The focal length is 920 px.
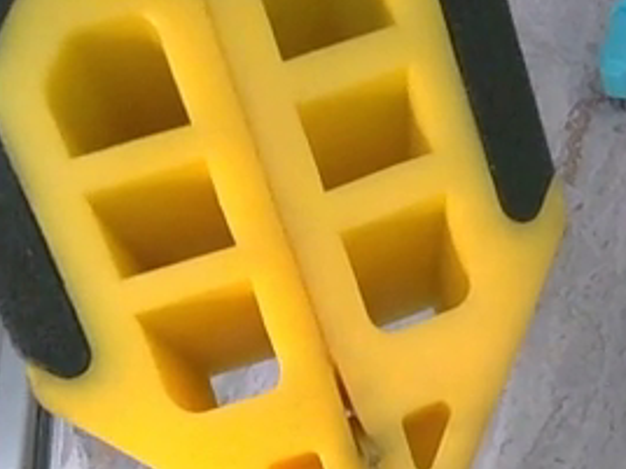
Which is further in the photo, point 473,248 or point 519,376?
point 519,376

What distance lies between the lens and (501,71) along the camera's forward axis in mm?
85

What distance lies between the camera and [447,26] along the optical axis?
0.08 m

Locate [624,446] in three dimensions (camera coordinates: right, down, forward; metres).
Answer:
(0.103, 0.070, 0.287)

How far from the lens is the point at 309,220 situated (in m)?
0.08

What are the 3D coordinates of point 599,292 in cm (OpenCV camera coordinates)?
(10.5, 2.1, 32.4)

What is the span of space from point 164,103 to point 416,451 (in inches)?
1.62

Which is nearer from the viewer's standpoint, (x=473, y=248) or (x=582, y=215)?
(x=473, y=248)

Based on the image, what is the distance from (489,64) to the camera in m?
0.09

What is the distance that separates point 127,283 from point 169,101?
1.9cm

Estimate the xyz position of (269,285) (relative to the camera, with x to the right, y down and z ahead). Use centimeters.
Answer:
(-0.4, 0.5, 8.3)

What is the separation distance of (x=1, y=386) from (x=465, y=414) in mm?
265

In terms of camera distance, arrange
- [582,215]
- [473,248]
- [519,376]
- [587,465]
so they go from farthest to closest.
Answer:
[582,215] → [519,376] → [587,465] → [473,248]

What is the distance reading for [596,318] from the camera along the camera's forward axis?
0.32 m

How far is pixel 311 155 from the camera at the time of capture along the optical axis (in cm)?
8.4

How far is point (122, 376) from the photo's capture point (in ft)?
0.27

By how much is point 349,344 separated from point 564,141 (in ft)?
1.00

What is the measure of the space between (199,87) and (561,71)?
338 mm

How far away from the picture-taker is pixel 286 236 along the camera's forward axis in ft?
0.27

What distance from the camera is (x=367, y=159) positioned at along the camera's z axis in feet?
0.30

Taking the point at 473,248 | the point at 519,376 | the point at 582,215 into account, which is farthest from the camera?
the point at 582,215
